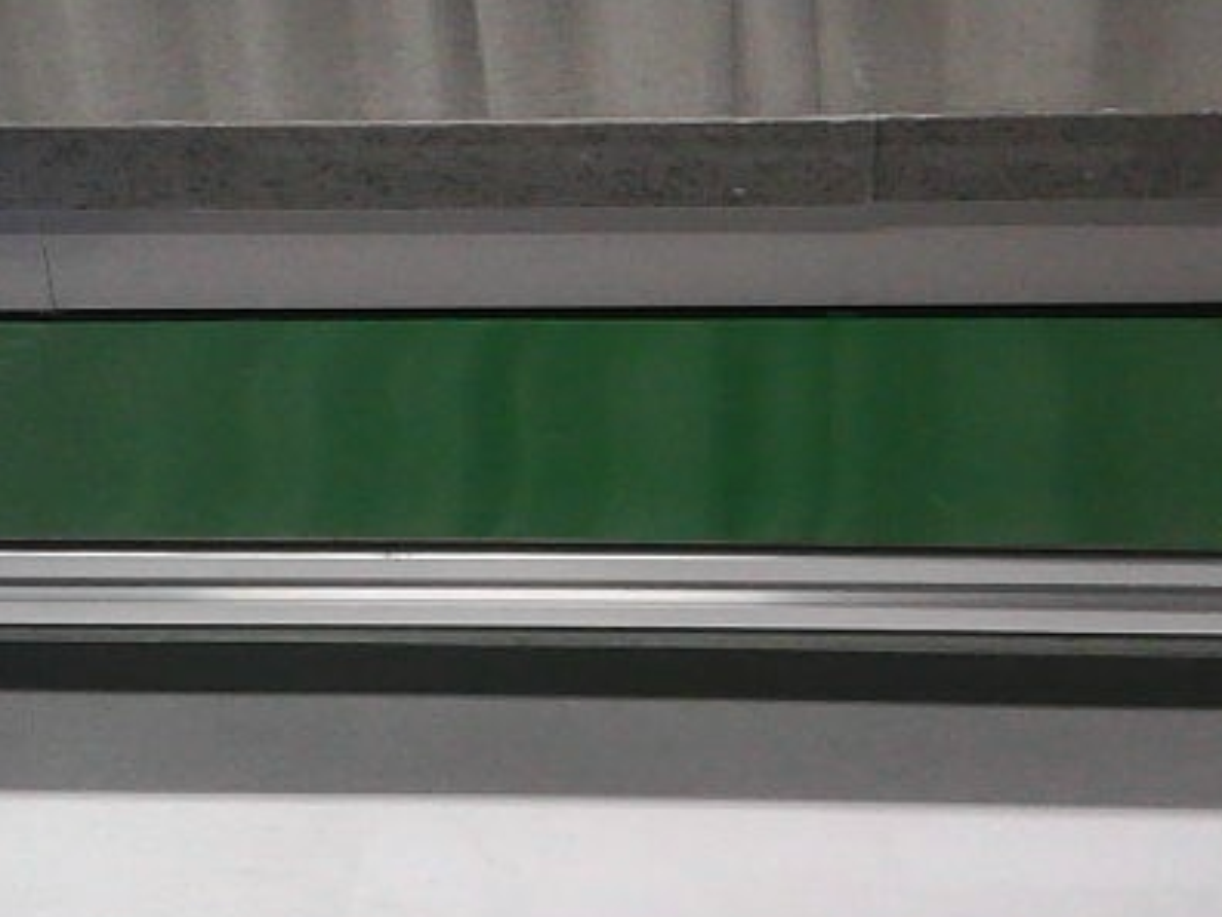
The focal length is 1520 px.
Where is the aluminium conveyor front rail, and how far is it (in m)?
(146, 594), 0.369 m
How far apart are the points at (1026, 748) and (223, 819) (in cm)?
20.4
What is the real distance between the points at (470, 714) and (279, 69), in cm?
99.3
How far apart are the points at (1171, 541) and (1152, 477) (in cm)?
3.4
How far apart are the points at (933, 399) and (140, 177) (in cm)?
39.6
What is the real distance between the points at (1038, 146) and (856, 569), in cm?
34.5
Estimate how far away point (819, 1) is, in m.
1.227
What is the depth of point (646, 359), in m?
0.461
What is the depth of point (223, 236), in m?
0.689
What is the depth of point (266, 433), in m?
0.414
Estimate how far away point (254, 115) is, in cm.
65.4
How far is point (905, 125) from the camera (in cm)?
63.9
